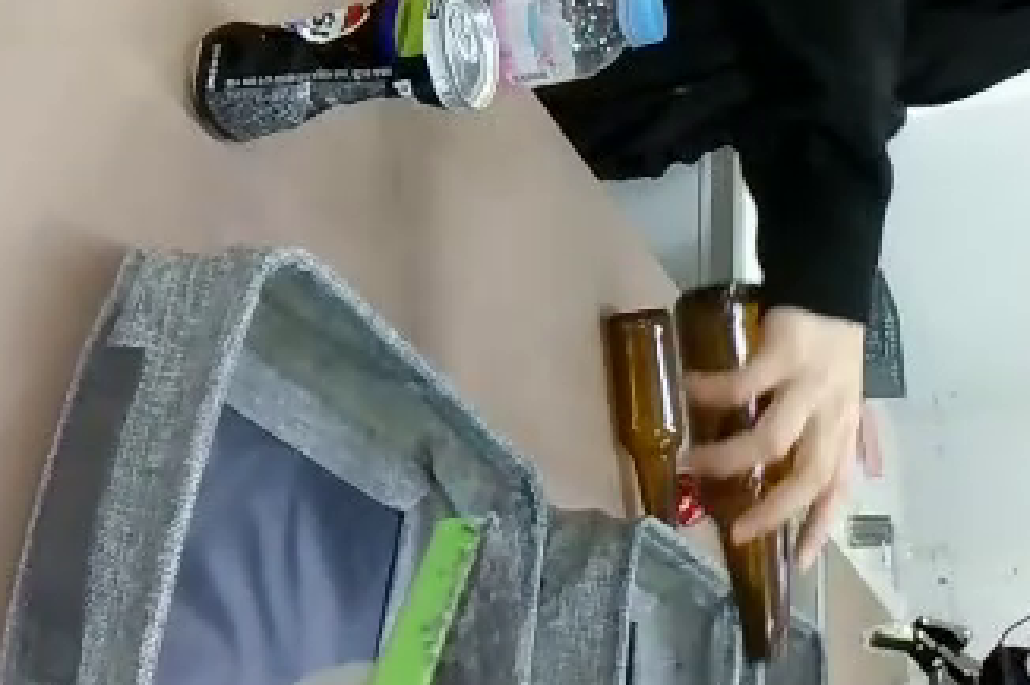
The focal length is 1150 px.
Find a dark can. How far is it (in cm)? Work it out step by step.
Pixel: (266, 77)
Opposite edges: (194, 82), (498, 41)
Span in the image = √((498 − 194)² + (82 − 41)²) = 307 px
Real span ≈ 13.9 cm
Distance = focal length × real span ÷ span in the image = 1150 × 13.9 ÷ 307 = 52.1 cm
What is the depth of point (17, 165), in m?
0.396
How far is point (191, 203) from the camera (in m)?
0.490
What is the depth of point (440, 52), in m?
0.466
